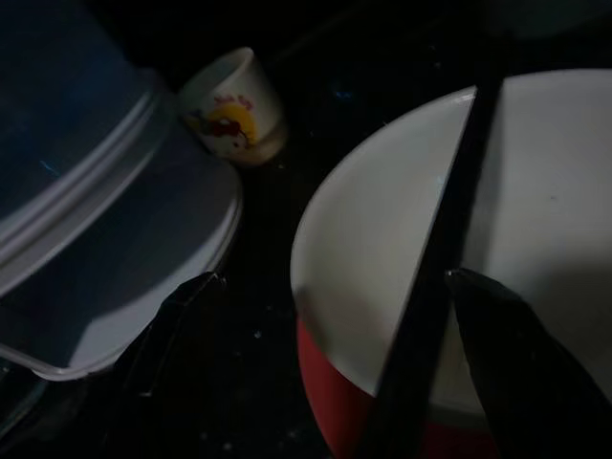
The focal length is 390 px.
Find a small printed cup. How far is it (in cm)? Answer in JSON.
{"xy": [230, 104], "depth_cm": 31.3}
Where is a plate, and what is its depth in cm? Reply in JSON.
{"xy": [532, 257], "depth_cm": 16.2}
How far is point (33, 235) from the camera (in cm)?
20.3
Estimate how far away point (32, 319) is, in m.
0.27
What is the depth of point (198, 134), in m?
0.34
